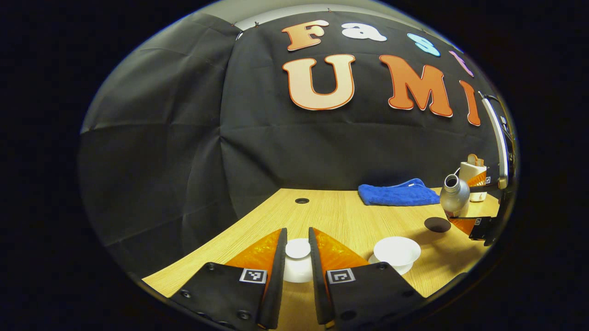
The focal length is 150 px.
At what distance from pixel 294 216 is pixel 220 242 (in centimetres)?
25.3

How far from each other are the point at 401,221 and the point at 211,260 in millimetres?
508

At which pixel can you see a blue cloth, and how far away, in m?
(398, 193), 0.478 m

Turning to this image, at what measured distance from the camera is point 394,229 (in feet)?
0.991

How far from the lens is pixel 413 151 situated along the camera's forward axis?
0.500m

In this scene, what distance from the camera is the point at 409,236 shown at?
25.0cm

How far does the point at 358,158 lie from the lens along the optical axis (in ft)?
1.943

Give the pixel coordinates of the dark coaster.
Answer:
[437, 224]

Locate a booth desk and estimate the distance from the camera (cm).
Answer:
(331, 216), 44.1 cm

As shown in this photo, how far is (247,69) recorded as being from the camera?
0.563 m

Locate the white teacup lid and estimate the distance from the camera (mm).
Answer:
(297, 249), 104 mm

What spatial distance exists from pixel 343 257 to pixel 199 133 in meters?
0.635

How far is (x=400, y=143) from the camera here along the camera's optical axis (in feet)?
1.686

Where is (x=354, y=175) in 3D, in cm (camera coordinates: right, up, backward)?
(26.6, -3.4, -62.2)

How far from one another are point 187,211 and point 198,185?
12.9 cm

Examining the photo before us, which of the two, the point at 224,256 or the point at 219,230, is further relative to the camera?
the point at 219,230

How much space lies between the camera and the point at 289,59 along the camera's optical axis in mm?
524

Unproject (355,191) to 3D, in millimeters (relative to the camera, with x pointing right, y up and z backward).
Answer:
(282, -119, -647)

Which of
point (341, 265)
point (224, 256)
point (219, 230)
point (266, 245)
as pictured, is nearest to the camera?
point (341, 265)

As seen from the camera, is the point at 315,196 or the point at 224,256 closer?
the point at 224,256

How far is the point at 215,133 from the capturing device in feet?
1.916

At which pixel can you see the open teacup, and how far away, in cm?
[396,252], 16.3 cm
